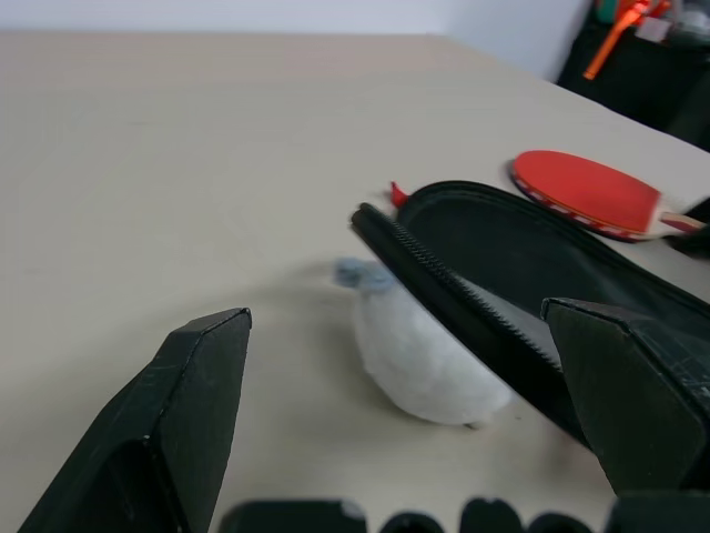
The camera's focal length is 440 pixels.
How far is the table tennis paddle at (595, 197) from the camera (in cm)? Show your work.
Physical size ~ 15.7 cm
Edge pixels: (511, 163), (682, 232)
Size in pixels = sqrt((682 - 511)**2 + (232 - 163)**2) = 184 px
Distance from the camera = focal length * physical size / size in pixels = 440 * 15.7 / 184 = 37.5 cm
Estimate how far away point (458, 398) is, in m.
0.164
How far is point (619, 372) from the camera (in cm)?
7.5
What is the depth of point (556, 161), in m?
0.447
